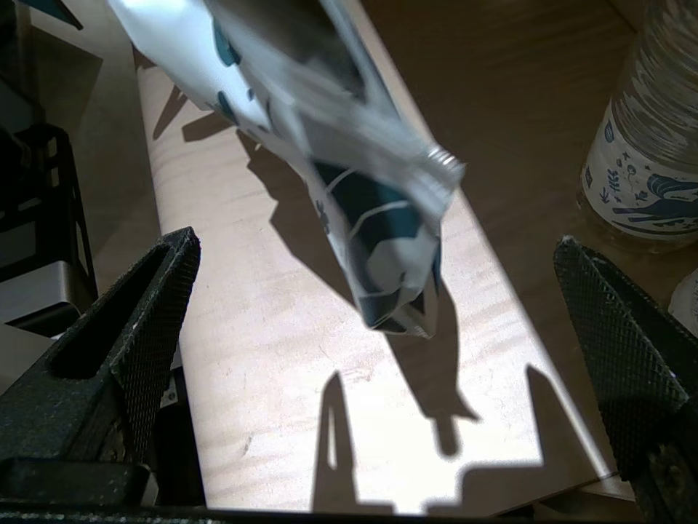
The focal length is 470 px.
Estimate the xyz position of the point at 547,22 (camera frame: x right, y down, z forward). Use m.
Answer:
(0.144, -0.174, 0.342)

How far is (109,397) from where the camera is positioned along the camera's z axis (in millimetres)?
74

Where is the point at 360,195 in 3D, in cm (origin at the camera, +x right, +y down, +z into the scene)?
(0.3, -1.7, 12.0)

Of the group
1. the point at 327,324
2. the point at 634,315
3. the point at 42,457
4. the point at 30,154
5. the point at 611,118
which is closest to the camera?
the point at 42,457

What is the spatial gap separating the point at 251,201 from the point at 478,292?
16.6 centimetres

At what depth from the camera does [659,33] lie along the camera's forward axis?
164 millimetres

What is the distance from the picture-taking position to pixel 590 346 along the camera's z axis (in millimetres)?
102

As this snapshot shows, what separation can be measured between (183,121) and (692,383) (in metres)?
0.38

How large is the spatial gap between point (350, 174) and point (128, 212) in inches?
60.41

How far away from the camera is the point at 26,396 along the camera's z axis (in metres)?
0.07

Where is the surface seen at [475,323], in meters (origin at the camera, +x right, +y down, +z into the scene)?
(0.071, 0.035, 0.268)

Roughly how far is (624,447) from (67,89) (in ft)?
7.32

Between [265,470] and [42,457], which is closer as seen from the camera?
[42,457]

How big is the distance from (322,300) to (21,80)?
208.5 centimetres

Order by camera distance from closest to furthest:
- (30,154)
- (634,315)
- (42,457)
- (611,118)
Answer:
1. (42,457)
2. (634,315)
3. (611,118)
4. (30,154)

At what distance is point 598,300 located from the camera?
9.9cm

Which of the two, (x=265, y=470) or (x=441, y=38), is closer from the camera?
(x=265, y=470)

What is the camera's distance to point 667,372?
78 mm

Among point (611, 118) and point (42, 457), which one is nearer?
point (42, 457)

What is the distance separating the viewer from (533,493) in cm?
23.1

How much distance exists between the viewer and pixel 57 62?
195.1 centimetres

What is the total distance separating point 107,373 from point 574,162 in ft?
0.94

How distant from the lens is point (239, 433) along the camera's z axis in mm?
274
